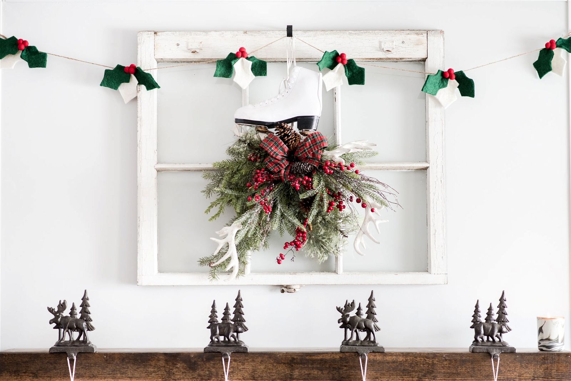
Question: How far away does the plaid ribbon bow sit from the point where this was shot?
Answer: About 1.66 meters from the camera.

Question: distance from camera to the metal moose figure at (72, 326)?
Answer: The depth is 1.68 meters.

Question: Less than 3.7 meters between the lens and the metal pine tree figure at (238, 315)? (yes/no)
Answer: yes

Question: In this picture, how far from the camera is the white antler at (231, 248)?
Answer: Roughly 1.67 meters.

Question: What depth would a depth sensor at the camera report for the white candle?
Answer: The camera is 1.70 meters from the white candle.

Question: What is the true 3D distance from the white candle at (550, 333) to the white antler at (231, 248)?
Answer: My estimate is 0.96 meters.

